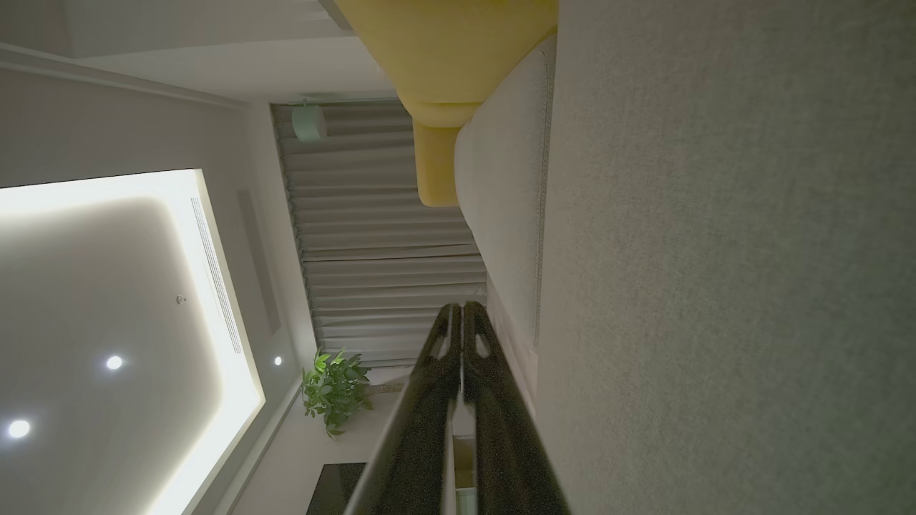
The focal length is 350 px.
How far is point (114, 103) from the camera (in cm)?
200.9
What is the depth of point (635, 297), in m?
0.20
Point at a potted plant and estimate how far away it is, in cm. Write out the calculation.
Location: (335, 383)
Edge pixels: (314, 361), (357, 411)
Span in pixels = √((357 − 314)² + (411 − 361)²) = 66 px
True span ≈ 66.6 cm
Depth = focal length × true span / span in pixels = 350 × 66.6 / 66 = 353.2 cm
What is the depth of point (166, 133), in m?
2.42
